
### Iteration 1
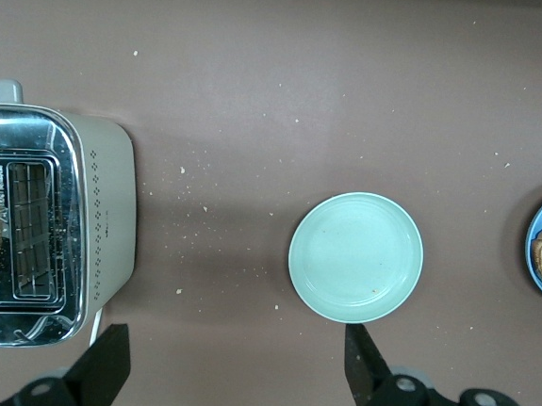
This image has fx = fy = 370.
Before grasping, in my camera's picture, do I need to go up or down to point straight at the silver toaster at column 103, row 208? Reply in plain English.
I'd say up.
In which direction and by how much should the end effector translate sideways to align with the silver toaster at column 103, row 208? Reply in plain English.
Maybe 167 mm to the left.

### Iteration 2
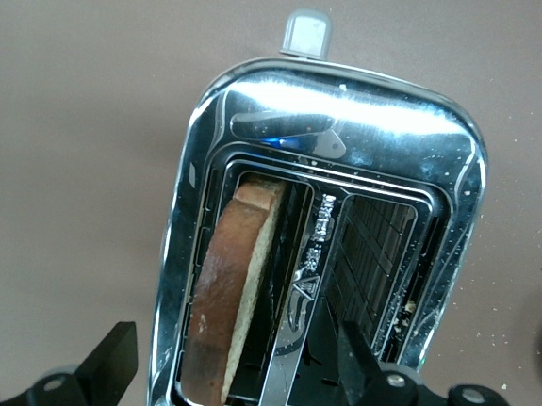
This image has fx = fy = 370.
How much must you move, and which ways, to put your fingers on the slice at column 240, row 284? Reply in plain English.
2 mm to the right, 29 mm up and 20 mm back, relative to the hand.
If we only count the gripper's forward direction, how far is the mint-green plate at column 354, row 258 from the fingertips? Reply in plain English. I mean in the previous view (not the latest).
Around 384 mm to go.
